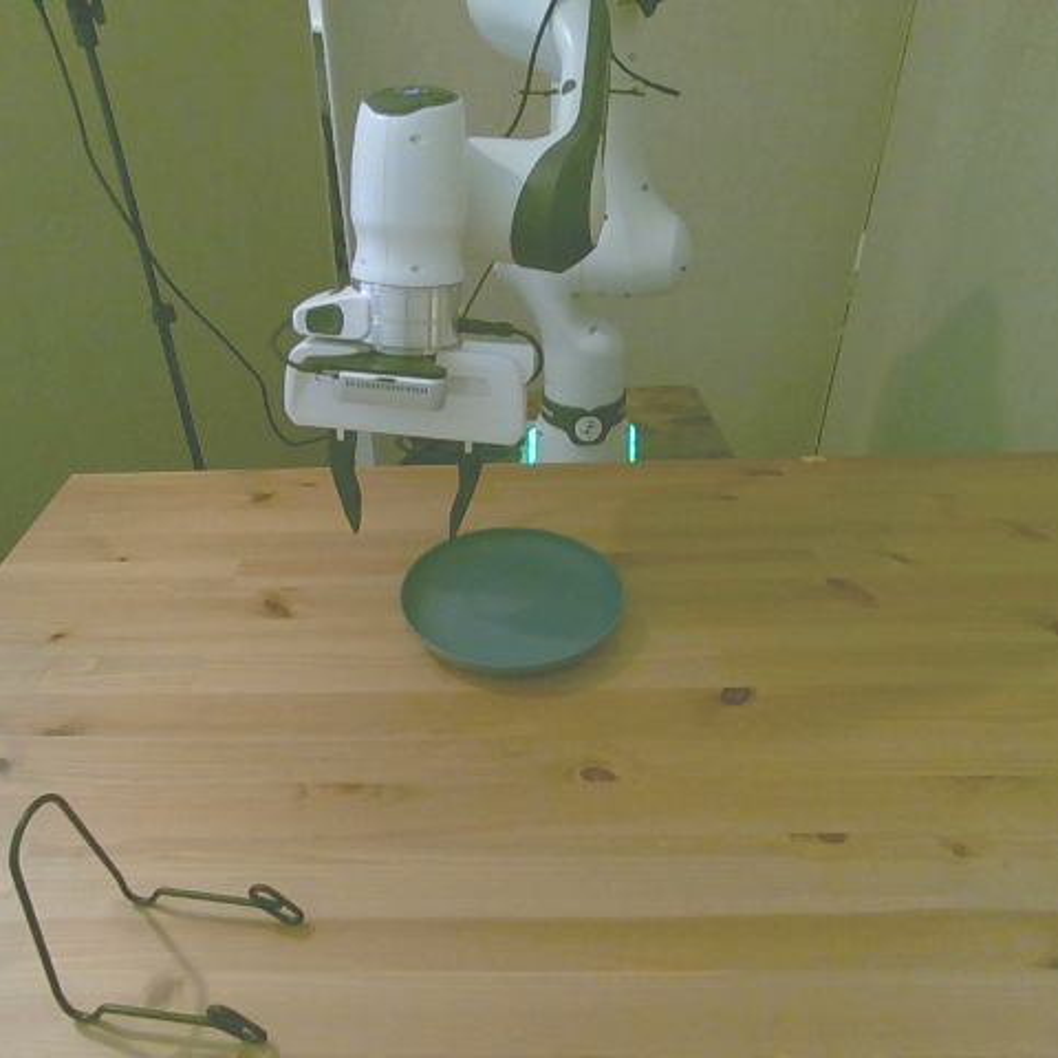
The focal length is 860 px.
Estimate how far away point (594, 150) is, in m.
0.66
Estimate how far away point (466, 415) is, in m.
0.69
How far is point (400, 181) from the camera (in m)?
0.60
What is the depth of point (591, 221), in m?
0.66
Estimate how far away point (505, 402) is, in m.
0.68
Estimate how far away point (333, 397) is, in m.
0.70
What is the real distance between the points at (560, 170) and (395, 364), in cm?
18.8
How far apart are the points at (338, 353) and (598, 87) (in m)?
0.30
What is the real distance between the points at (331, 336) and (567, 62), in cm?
29.5
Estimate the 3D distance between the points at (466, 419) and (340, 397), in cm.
10.5
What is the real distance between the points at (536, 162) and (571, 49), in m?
0.13
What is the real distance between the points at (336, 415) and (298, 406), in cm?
3.2
